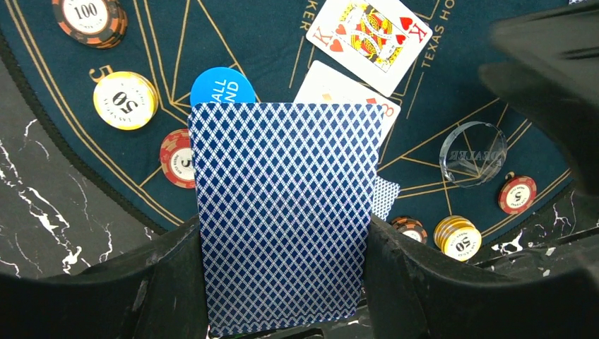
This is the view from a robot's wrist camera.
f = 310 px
The depth of the red chip at (176, 159) is 23.6 centimeters.
The estimated depth of the blue disc at (222, 86) from the camera is 23.3 centimeters.
In the real scene, pixel (198, 168) and the red chip at (176, 159) are separated by 14.8 centimeters, point to point.
In this image, the depth of the king at (368, 39) is roughly 24.1 centimeters.
